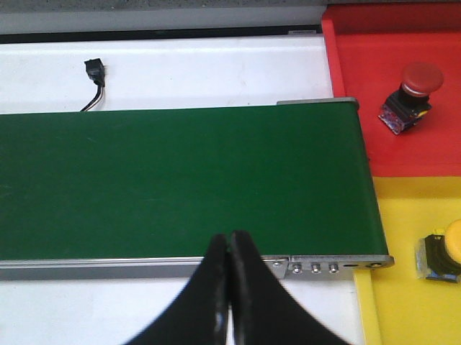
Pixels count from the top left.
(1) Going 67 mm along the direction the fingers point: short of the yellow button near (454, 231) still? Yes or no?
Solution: yes
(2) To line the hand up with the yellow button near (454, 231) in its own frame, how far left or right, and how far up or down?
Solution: Go 168 mm right and 73 mm down.
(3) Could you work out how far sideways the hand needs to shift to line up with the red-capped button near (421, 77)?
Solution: From here, 182 mm right.
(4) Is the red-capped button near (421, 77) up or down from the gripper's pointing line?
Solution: The gripper should go up.
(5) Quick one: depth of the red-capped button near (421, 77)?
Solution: Its depth is about 345 mm.
